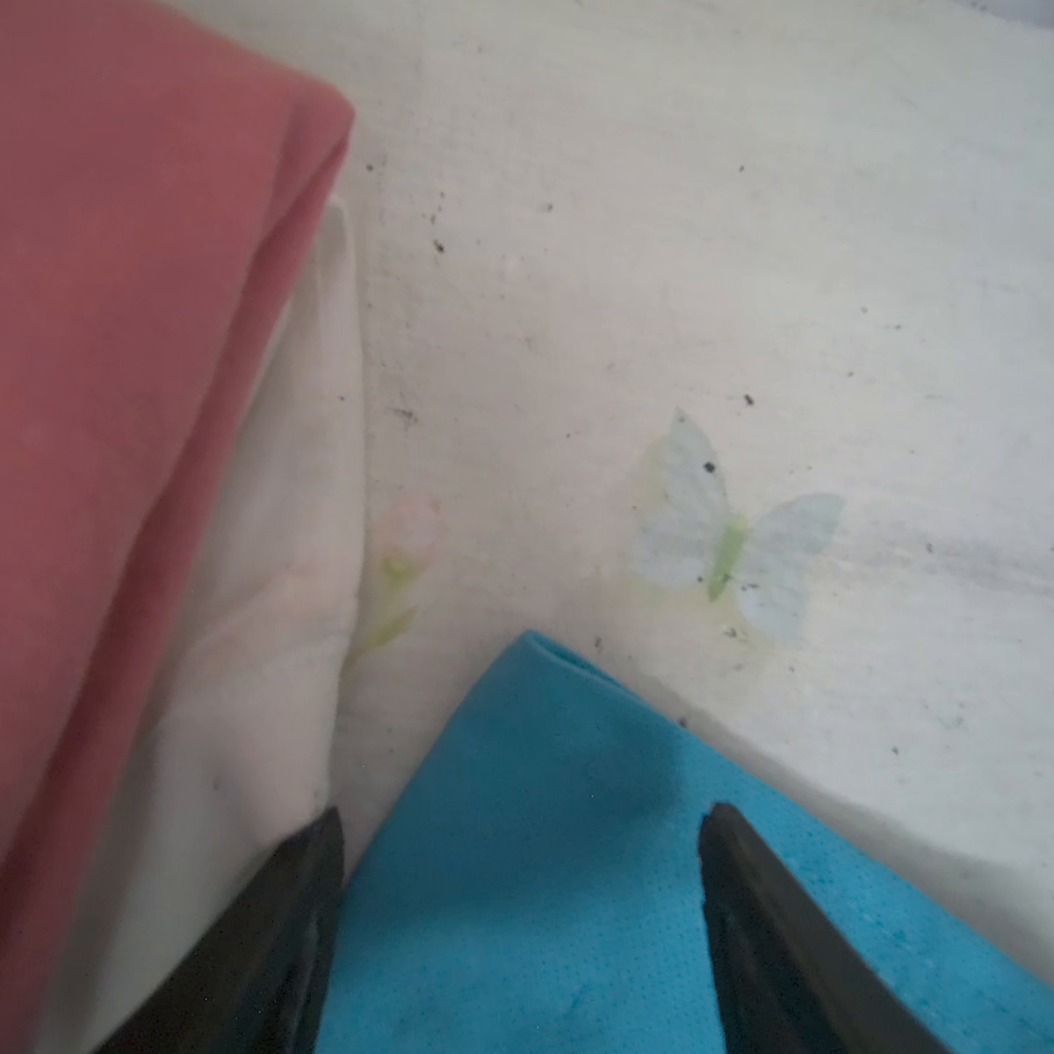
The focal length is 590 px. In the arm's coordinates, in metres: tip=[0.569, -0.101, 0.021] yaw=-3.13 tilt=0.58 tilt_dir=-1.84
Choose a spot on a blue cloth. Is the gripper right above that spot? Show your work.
Blue cloth: pixel (524, 894)
Spot straight below the gripper: (522, 828)
Error right in the image: about 0.000 m
Error up in the image: about -0.010 m
Image right, in the arm's axes = (cos(yaw), sin(yaw)) = (cos(-3.13), sin(-3.13)) = (-1.000, -0.012)
Image up, in the arm's axes = (-sin(yaw), cos(yaw)) = (0.012, -1.000)
Move = error right * image right + error up * image up = 0.000 * (-1.000, -0.012) + (-0.010) * (0.012, -1.000) = (0.000, 0.010) m
New position = tip + move = (0.569, -0.101) + (0.000, 0.010) = (0.569, -0.091) m
Distance to move = sqrt(0.000^2 + 0.010^2) = 0.010 m
Lined up (within 0.02 m)? 0.010 < 0.02, so yes
